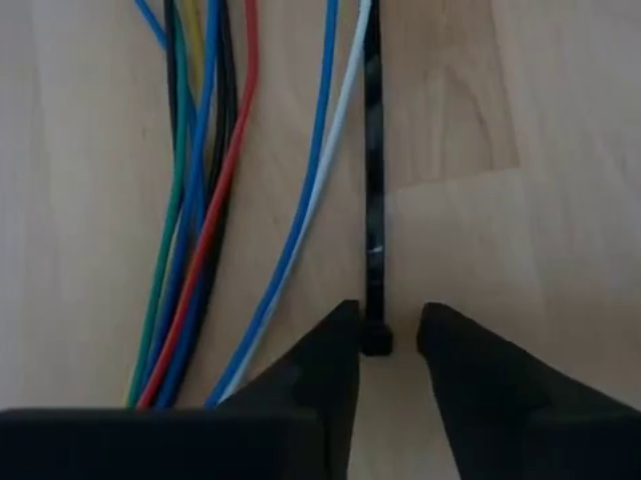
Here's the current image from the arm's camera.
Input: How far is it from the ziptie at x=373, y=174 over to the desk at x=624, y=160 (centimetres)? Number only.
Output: 5.9
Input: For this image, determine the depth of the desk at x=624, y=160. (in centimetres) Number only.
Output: 9.4
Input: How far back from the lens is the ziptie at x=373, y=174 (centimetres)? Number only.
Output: 10.5
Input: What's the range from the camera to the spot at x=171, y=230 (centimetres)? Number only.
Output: 11.3
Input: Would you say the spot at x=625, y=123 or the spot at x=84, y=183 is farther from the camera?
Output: spot at x=84, y=183
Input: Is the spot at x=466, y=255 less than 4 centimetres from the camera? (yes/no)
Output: no
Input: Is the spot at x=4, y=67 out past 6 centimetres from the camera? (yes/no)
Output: yes
